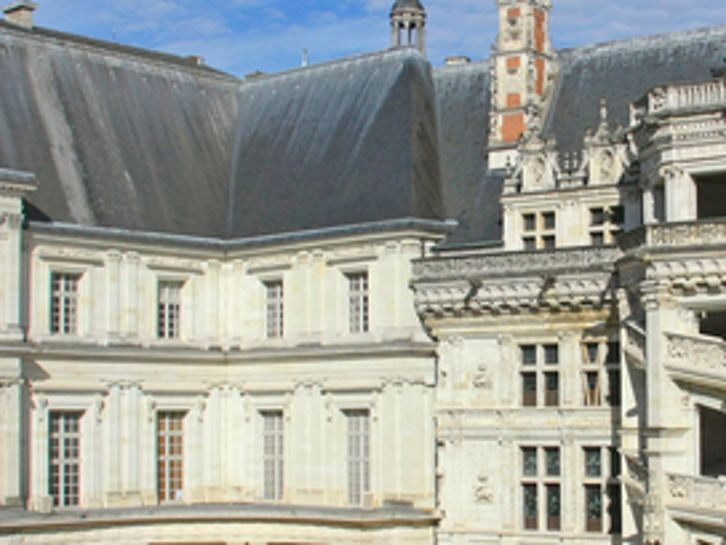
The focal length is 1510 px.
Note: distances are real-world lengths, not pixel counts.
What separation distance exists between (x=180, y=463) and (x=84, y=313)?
15.6 ft

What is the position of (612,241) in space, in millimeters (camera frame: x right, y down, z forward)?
(5937, -742, 35646)

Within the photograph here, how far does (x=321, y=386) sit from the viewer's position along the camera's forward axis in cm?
3931

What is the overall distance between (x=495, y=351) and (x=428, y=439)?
2.89m

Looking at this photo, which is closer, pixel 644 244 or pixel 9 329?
pixel 644 244

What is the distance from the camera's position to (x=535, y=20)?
4024cm

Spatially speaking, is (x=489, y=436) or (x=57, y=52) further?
(x=57, y=52)

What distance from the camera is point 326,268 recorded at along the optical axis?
39.7m

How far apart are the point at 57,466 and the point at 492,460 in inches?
429

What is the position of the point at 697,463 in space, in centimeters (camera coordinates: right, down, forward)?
(689, 394, 3052)

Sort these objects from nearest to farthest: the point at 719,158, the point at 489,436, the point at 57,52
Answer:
1. the point at 719,158
2. the point at 489,436
3. the point at 57,52

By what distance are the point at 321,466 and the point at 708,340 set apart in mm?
12828

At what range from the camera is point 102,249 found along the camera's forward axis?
3981 centimetres

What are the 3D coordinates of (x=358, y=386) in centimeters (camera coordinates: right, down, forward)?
(-10, 288, 3848)

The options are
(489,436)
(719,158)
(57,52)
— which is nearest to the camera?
(719,158)

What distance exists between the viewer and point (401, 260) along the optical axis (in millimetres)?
38229

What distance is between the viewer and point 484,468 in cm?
3668

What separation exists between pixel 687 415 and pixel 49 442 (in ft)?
54.1

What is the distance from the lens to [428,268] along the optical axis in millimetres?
37583

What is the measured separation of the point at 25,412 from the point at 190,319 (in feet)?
17.7

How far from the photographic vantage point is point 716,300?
30.1 meters

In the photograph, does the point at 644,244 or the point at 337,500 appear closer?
the point at 644,244

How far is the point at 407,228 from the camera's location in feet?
125
